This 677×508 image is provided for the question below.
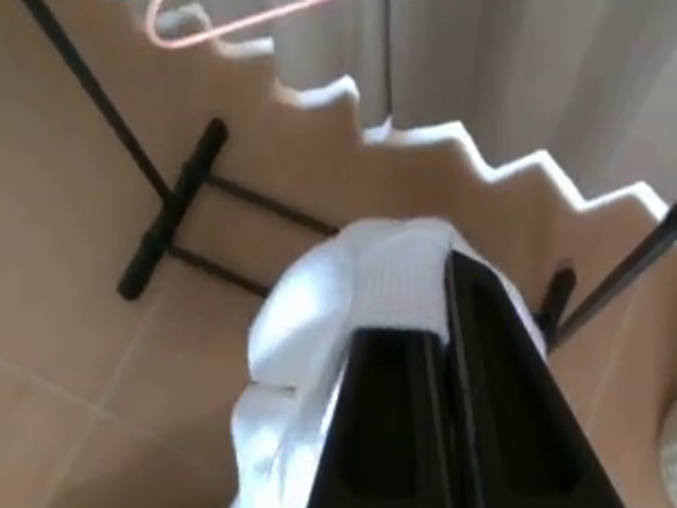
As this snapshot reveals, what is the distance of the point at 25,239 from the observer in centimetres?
145.5

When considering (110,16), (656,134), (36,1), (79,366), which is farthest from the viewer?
(110,16)

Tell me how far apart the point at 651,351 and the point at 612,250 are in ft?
0.680

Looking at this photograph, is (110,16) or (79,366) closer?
(79,366)

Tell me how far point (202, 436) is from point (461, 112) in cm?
78.7

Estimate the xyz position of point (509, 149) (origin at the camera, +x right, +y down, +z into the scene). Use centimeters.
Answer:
(33.2, -19.9, 137.6)

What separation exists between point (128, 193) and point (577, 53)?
0.896 m

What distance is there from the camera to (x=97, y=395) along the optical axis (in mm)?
1346

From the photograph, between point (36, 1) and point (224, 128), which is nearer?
point (36, 1)

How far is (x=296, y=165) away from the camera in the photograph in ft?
4.801

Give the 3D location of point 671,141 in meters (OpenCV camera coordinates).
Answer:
(0.561, -0.189, 1.181)

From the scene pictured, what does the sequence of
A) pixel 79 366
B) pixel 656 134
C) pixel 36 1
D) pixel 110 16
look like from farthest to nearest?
pixel 110 16, pixel 79 366, pixel 656 134, pixel 36 1

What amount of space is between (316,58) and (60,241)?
0.622 metres

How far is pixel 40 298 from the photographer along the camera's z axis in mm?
1413

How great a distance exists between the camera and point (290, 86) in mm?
1473

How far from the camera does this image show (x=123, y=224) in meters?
1.454

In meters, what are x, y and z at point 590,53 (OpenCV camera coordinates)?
(0.388, -0.307, 1.095)

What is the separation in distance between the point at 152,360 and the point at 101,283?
0.617 feet

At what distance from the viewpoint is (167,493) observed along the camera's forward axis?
1280 millimetres

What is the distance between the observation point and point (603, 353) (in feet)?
4.260

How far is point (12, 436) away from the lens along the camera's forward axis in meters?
1.328

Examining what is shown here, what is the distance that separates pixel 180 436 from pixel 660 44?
40.00 inches

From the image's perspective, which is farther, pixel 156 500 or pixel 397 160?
pixel 397 160
